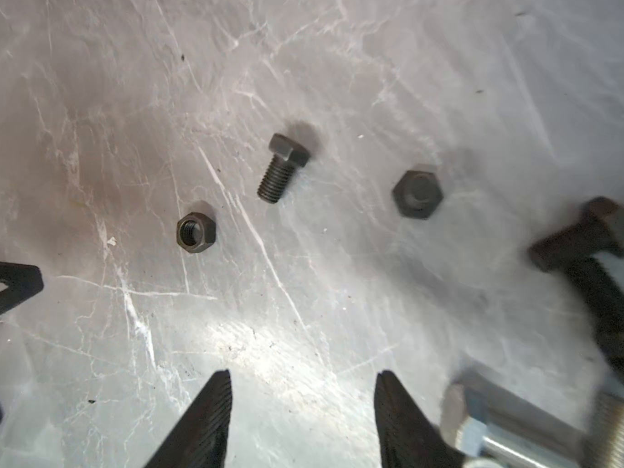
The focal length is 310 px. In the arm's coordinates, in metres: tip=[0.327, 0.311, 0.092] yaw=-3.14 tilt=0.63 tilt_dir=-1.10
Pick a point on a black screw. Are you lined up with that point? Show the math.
Black screw: pixel (289, 154)
Spot straight below the gripper: (343, 324)
Error right in the picture ≈ -0.022 m
Error up in the picture ≈ 0.083 m
Picture right, in the arm's axes = (cos(yaw), sin(yaw)) = (cos(-3.14), sin(-3.14)) = (-1.000, -0.002)
Picture up, in the arm's axes = (-sin(yaw), cos(yaw)) = (0.002, -1.000)
Move = error right × picture right + error up × picture up = -0.022 × (-1.000, -0.002) + 0.083 × (0.002, -1.000) = (0.022, -0.083) m
Target = tip + move = (0.327, 0.311) + (0.022, -0.083) = (0.349, 0.228) m
Distance to move = √(0.022² + (-0.083)²) = 0.086 m
Lined up (within 0.02 m)? 0.086 ≥ 0.02, so no
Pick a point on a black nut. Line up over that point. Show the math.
Black nut: pixel (195, 228)
Spot straight below the gripper: (343, 324)
Error right in the picture ≈ -0.092 m
Error up in the picture ≈ 0.050 m
Picture right, in the arm's axes = (cos(yaw), sin(yaw)) = (cos(-3.14), sin(-3.14)) = (-1.000, -0.002)
Picture up, in the arm's axes = (-sin(yaw), cos(yaw)) = (0.002, -1.000)
Move = error right × picture right + error up × picture up = -0.092 × (-1.000, -0.002) + 0.050 × (0.002, -1.000) = (0.092, -0.050) m
Target = tip + move = (0.327, 0.311) + (0.092, -0.050) = (0.419, 0.261) m
Distance to move = √(0.092² + (-0.050)²) = 0.105 m
Lined up already (within 0.02 m)? 0.105 ≥ 0.02, so no
